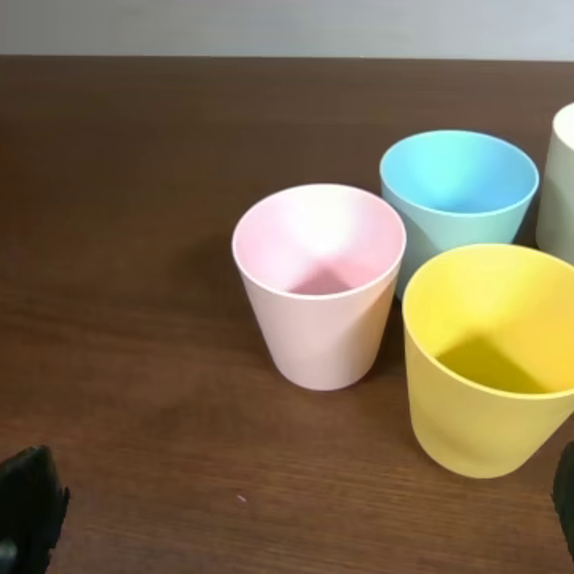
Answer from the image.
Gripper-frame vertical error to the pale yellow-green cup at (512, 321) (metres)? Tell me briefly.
The gripper should go 0.043 metres down.
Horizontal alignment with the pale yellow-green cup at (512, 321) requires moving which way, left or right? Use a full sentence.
To grasp the pale yellow-green cup at (512, 321), the jaws have to slide right.
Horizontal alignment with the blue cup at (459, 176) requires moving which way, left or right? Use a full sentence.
To grasp the blue cup at (459, 176), the jaws have to slide right.
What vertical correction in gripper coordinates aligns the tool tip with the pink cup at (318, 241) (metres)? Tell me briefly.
It's 0.024 metres down in the gripper's frame.
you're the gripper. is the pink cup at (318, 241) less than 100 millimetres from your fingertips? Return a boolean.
False
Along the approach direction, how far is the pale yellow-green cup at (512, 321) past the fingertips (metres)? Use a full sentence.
Only counting the approach direction, the pale yellow-green cup at (512, 321) is forward of the fingertip plane by 0.132 metres.
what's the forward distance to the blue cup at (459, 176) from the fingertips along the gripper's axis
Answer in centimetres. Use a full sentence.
The approach depth from the fingertips to the blue cup at (459, 176) is about 22.2 centimetres.
